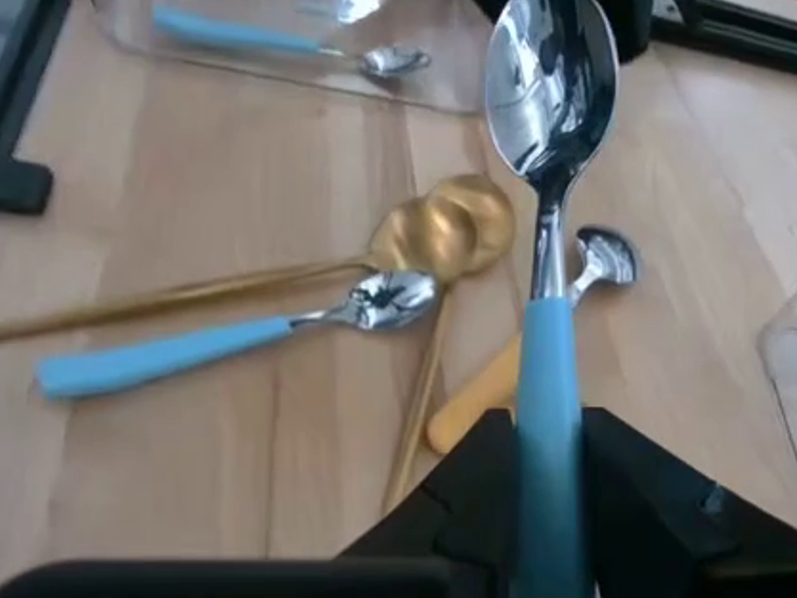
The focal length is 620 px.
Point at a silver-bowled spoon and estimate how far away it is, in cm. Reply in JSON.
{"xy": [388, 300], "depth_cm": 27.9}
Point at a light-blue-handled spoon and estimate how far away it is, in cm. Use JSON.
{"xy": [549, 67], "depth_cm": 12.8}
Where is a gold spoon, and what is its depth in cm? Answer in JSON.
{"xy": [444, 226], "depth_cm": 29.1}
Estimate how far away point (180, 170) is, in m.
0.29
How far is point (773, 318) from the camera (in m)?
0.37
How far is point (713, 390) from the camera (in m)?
0.32
